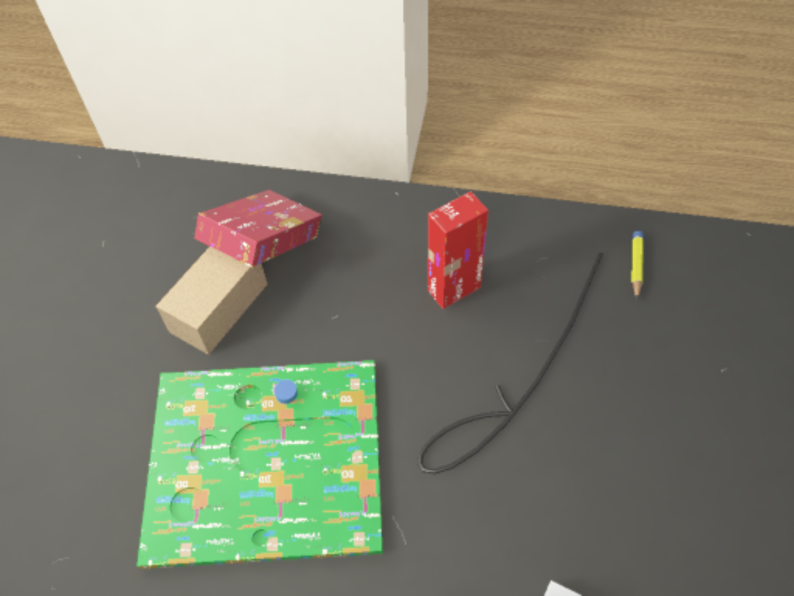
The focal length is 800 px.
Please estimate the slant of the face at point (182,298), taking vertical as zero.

~90 degrees

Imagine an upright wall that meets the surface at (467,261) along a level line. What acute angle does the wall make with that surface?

~0 degrees

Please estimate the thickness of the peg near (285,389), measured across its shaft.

~21 mm

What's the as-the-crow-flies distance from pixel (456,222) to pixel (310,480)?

~264 mm

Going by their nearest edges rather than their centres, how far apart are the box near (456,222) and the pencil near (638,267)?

~155 mm

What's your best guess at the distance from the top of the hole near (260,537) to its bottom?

~4 mm

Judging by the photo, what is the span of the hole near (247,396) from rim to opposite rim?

~26 mm

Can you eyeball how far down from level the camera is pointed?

~57 degrees

